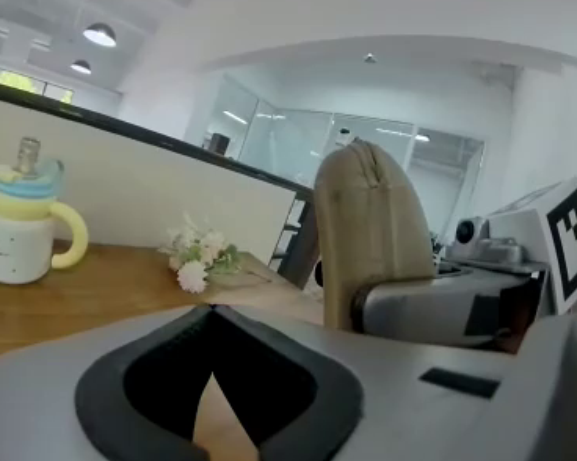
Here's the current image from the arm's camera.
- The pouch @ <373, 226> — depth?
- Its depth is about 4.7 inches.
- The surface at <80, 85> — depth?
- Its depth is about 125.7 inches.
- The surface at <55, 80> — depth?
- Its depth is about 108.7 inches.
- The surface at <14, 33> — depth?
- Its depth is about 62.4 inches.
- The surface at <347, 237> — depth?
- Its depth is about 4.7 inches.
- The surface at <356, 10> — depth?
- Its depth is about 53.7 inches.
